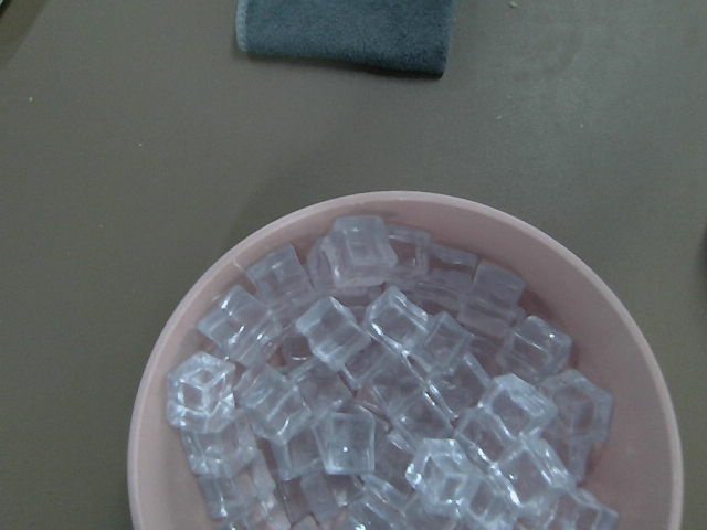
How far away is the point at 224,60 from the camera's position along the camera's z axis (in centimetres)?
30.3

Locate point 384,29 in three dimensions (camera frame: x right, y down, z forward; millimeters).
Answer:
(17, -132, 288)

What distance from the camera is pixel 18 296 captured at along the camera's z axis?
11.75 inches

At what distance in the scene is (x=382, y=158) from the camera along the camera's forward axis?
294 mm

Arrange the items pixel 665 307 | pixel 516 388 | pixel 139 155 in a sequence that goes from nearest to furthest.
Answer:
1. pixel 516 388
2. pixel 665 307
3. pixel 139 155

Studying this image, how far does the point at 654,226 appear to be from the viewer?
0.283 metres

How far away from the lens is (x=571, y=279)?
0.640 feet

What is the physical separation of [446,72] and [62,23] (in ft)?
0.771

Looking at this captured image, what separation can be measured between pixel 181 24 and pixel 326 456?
25.9 centimetres

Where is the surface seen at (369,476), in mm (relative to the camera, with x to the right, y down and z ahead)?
(7, 95, 228)

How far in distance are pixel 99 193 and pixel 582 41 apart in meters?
0.294

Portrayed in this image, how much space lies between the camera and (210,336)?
20.3 centimetres

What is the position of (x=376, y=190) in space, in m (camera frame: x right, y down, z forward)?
(0.012, -0.042, 0.292)

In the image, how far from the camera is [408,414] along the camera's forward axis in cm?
22.7

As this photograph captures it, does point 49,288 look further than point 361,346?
Yes

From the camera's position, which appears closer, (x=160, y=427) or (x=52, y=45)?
(x=160, y=427)

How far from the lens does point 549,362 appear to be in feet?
0.727

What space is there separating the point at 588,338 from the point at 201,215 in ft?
0.697

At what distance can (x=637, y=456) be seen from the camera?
0.197 metres

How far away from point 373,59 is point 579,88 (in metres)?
0.118

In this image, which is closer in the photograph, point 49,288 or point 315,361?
point 315,361

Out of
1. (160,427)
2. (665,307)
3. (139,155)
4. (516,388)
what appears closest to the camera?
(160,427)

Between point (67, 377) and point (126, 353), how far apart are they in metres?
0.037
